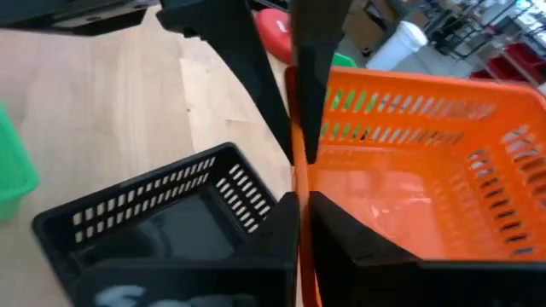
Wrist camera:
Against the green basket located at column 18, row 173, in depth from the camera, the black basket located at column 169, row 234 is farther.
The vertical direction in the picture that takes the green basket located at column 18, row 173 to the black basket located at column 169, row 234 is down.
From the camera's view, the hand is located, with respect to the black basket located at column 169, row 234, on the right.
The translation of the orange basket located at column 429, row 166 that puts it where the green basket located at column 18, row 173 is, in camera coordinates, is 0.248 metres left, 0.002 metres down and 0.036 metres back.
